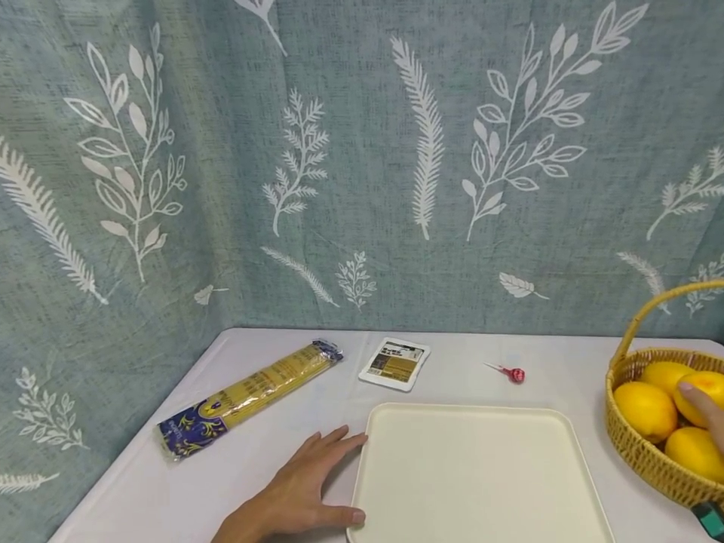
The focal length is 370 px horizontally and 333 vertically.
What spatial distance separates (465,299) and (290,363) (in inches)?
13.43

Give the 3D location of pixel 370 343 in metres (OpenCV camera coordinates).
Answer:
(0.017, 0.156, 0.735)

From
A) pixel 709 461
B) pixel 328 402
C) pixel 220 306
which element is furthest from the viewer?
pixel 220 306

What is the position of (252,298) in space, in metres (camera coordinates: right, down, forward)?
(-0.217, 0.061, 0.781)

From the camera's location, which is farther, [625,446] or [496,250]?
[496,250]

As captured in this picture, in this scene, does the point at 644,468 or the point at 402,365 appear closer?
the point at 644,468

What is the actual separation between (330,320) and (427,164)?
0.40 metres

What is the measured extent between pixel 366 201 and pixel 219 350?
0.44 m

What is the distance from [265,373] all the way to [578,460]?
1.625 ft

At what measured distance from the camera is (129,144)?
481 mm

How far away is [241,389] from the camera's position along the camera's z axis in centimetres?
63.1

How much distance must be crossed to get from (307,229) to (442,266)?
247mm

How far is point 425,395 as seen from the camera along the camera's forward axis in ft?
1.98

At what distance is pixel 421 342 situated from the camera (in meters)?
0.72

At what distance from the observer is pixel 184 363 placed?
27.97 inches

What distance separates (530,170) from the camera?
0.55 m

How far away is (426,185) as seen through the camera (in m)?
0.57

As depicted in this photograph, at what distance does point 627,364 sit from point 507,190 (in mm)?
354

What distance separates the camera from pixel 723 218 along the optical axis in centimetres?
52.6

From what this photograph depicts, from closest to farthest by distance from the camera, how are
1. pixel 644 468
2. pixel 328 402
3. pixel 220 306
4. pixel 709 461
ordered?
pixel 709 461, pixel 644 468, pixel 328 402, pixel 220 306

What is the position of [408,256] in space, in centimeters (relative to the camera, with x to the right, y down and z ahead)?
(8.2, -2.9, 64.7)

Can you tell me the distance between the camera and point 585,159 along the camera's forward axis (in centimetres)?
51.3

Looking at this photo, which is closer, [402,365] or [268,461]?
[268,461]
